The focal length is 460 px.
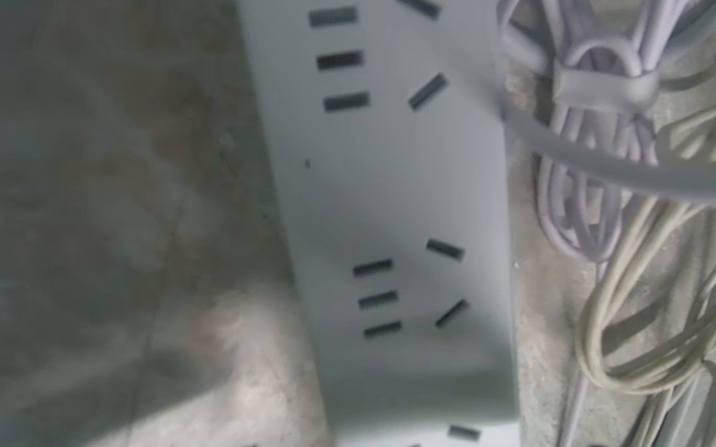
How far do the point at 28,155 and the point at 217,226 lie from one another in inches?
1.38

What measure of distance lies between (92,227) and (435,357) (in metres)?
0.073

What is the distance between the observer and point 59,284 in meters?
0.101

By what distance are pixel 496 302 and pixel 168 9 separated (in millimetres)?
85

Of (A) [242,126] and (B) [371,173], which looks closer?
(B) [371,173]

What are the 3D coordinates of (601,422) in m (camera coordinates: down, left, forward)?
(0.082, -0.108, 0.191)

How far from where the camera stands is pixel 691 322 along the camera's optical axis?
190 millimetres

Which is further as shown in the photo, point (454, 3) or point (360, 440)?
point (360, 440)

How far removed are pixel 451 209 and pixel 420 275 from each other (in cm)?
1.4

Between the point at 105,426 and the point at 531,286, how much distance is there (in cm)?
12.6

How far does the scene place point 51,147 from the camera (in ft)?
0.309

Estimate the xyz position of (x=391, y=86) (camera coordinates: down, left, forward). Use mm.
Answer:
(-22, -6, 78)

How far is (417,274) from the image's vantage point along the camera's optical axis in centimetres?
9.0

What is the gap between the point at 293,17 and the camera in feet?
0.239

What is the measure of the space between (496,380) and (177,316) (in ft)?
0.239

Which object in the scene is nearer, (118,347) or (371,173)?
(371,173)

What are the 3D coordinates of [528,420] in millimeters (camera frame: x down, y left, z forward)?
(71, -66, 171)

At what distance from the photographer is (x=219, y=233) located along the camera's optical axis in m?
0.109

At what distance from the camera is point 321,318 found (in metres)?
0.089

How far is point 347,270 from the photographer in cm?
8.7

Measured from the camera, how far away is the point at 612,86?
11.1 cm
